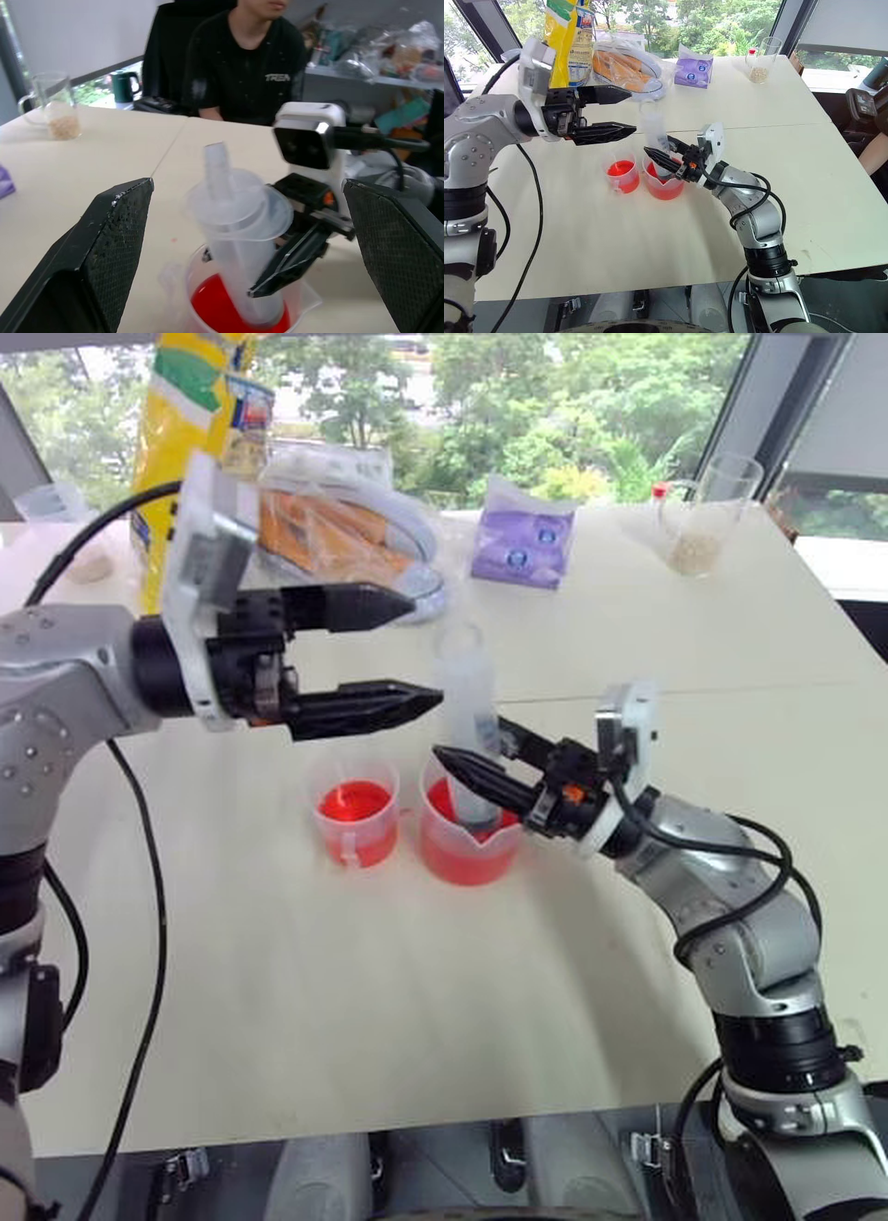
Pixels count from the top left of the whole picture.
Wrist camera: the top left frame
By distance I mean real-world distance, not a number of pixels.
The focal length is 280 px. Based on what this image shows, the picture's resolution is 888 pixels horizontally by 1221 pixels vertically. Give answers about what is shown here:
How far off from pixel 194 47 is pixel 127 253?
92.9 cm

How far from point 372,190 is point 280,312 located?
0.156 metres

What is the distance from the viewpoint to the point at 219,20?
0.876 meters

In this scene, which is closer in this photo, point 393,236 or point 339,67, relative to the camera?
point 393,236

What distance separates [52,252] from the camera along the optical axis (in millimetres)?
61

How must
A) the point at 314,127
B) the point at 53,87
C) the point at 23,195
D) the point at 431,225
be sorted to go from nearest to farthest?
1. the point at 431,225
2. the point at 314,127
3. the point at 23,195
4. the point at 53,87

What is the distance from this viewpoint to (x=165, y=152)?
53.8 centimetres

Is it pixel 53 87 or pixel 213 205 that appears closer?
pixel 213 205

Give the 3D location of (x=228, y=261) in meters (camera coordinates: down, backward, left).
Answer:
(0.051, -0.150, -0.004)

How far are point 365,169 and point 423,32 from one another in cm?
138.6

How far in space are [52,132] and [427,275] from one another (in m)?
0.630

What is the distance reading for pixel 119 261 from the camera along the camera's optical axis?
0.073 m

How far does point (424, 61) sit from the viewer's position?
48.36 inches

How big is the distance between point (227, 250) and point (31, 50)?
1.039m

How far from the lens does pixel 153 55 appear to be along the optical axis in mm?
1120

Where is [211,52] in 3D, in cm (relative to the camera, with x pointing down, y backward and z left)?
(-37.9, -88.9, 3.5)

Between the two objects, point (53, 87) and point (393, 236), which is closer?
point (393, 236)

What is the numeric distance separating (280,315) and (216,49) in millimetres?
844

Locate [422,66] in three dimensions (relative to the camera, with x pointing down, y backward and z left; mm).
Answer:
(-468, -1238, -916)

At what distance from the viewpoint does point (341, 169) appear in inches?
8.24

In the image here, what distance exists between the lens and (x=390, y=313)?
72 mm

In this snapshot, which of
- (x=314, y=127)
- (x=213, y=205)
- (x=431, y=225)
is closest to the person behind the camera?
(x=431, y=225)

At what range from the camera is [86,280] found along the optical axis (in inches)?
2.27
